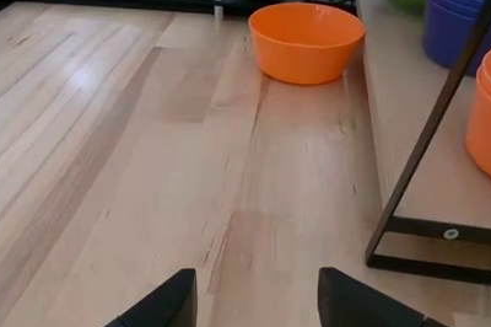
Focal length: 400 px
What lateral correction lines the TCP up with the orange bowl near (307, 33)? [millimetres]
right: 83

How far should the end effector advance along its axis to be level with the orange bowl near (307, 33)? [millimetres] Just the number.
402

